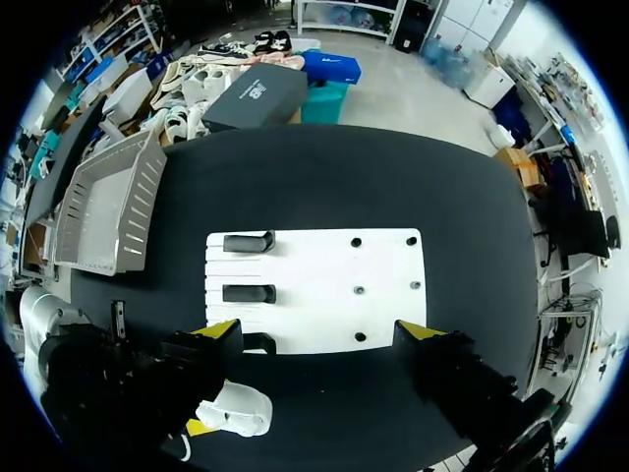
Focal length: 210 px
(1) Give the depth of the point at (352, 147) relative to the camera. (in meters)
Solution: Roughly 0.305 meters from the viewpoint.
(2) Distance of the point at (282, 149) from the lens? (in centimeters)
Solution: Maybe 29.8 centimeters.
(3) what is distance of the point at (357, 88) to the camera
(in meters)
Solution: About 1.337 meters from the camera.
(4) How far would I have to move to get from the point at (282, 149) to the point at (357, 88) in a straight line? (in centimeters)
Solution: Around 161.3 centimeters.
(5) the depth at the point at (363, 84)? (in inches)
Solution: The point at (363, 84) sits about 53.4 inches away.
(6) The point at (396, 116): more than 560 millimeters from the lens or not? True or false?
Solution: true
